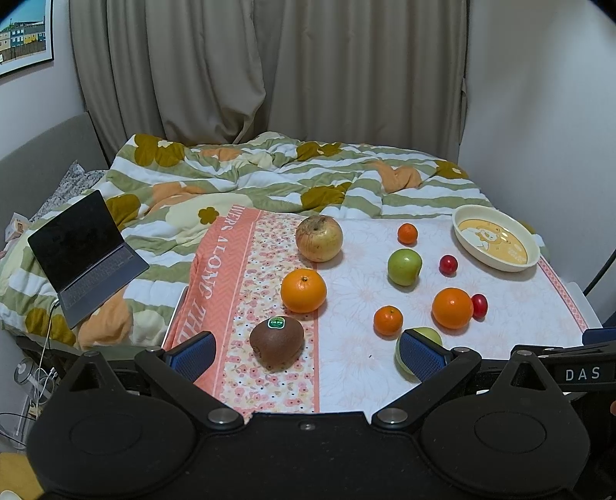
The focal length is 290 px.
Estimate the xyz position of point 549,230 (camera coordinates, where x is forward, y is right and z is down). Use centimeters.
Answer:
(80.0, 91.0, -14.5)

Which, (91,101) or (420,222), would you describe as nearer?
(420,222)

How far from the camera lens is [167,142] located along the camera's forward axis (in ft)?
3.44

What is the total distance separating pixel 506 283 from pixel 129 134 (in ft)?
5.90

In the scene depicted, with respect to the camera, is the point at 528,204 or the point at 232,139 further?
the point at 232,139

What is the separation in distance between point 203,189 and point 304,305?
0.79 m

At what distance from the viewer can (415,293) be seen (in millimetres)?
398

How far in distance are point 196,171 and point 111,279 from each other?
21.37 inches

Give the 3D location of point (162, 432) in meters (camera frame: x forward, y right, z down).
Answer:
(0.050, -0.033, 0.037)

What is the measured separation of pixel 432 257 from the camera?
45.8 centimetres

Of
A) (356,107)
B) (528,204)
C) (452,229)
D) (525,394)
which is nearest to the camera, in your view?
(525,394)

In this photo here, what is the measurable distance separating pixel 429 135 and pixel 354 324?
61.53 inches

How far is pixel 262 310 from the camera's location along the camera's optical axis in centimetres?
37.5

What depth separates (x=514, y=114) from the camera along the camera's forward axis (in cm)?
86.3

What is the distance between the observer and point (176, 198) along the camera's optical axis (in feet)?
2.94

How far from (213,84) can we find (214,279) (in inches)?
48.09

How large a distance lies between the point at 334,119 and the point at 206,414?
64.37 inches

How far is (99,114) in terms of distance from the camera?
111.6 centimetres

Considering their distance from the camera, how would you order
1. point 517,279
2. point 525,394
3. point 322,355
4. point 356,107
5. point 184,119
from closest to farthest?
point 525,394 < point 322,355 < point 517,279 < point 184,119 < point 356,107

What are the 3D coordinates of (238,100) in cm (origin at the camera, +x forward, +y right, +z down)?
(120.7, -34.4, -82.1)

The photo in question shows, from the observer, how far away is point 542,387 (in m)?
0.06

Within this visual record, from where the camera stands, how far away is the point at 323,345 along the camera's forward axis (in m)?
0.34

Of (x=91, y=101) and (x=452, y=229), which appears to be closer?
(x=452, y=229)
